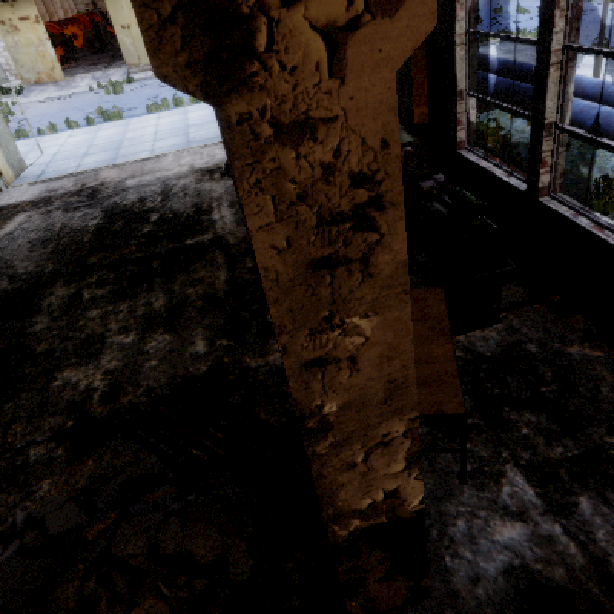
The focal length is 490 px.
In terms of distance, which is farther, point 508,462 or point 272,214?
point 508,462

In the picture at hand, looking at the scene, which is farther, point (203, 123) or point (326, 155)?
point (203, 123)

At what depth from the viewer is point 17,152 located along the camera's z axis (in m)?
13.4

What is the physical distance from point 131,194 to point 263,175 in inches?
399

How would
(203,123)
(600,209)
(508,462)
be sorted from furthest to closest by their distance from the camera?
1. (203,123)
2. (600,209)
3. (508,462)

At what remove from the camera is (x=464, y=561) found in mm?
3483

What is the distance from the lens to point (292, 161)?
1525 mm

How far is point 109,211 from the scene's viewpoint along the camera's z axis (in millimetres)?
10120

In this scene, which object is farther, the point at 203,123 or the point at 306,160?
the point at 203,123

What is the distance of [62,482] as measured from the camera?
4693 millimetres

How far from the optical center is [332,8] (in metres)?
1.31

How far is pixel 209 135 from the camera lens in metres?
14.1

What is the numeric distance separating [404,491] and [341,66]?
2.11 metres

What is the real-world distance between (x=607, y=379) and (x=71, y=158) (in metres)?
14.6

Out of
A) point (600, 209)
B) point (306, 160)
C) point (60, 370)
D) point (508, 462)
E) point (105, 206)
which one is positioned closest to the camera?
point (306, 160)

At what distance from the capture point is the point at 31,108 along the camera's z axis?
22.8 meters

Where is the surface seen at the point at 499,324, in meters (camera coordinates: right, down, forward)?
(2.13, 0.18, 5.34)

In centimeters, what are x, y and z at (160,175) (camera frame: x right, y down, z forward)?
(-340, -309, 1147)

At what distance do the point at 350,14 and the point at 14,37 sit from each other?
3161cm

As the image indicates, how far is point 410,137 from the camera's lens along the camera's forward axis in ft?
20.2

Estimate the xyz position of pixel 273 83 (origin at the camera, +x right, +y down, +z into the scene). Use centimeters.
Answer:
(-9, -65, 139)

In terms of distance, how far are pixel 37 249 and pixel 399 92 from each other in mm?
7137

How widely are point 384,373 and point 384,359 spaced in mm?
77
